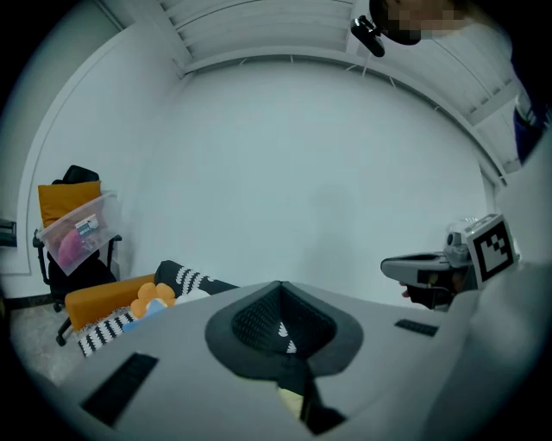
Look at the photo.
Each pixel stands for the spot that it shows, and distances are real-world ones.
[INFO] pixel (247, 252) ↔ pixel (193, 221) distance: 41cm
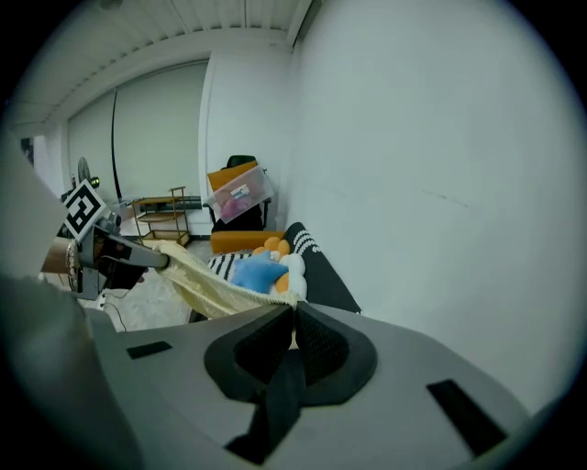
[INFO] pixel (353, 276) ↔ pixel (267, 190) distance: 109cm
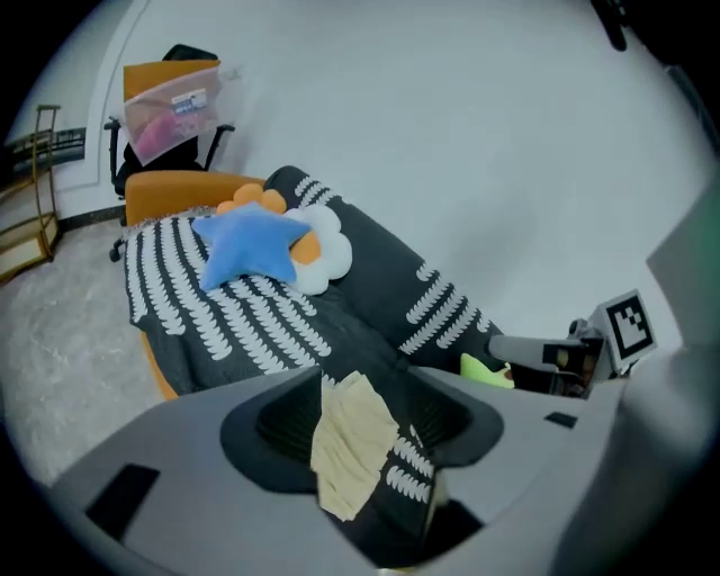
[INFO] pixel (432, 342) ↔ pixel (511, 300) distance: 31cm
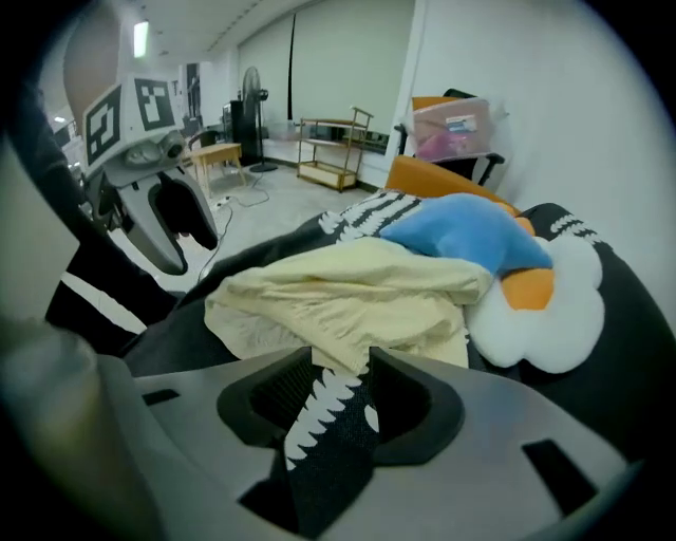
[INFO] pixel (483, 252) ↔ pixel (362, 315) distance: 21cm
